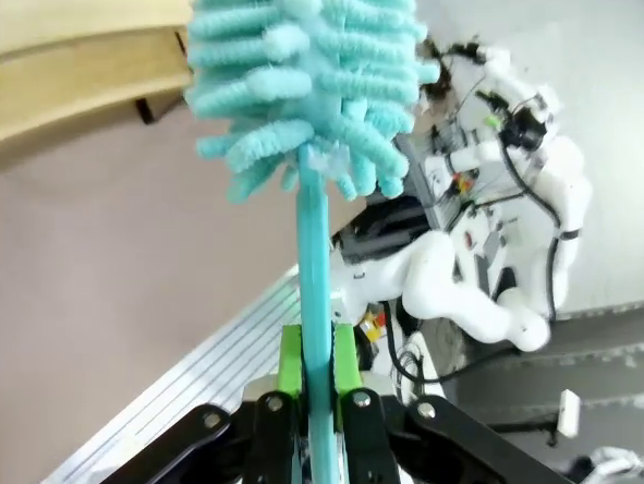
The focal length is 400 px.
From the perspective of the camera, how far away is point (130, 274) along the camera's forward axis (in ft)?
1.938

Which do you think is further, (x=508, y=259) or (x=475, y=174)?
(x=508, y=259)

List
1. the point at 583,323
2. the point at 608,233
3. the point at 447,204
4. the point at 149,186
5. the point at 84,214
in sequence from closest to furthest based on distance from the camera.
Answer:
the point at 84,214, the point at 149,186, the point at 447,204, the point at 608,233, the point at 583,323

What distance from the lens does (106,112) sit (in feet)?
1.950

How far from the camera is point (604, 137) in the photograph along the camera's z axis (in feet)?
8.954

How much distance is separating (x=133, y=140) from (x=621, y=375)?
3.675m

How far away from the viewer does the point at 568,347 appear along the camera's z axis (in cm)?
320.8

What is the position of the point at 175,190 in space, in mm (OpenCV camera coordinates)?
(-267, -96, 689)

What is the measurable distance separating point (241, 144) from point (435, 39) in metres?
3.731

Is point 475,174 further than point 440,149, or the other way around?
point 475,174

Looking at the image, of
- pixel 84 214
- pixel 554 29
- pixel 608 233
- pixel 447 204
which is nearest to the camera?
pixel 84 214

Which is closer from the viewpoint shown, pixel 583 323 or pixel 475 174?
pixel 475 174

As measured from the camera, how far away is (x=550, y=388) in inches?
113.31

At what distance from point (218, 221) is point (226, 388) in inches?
15.18

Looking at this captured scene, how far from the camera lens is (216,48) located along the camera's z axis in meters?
0.103

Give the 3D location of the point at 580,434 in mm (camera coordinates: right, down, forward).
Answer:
(1967, 1439, 2295)

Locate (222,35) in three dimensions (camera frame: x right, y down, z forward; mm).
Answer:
(-29, -61, 104)

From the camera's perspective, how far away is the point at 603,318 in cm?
326.7

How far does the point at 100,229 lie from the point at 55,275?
108 millimetres

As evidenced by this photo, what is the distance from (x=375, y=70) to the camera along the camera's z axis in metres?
0.112

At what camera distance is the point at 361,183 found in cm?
13.0

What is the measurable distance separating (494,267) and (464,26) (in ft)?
6.990

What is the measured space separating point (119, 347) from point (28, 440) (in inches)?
8.44
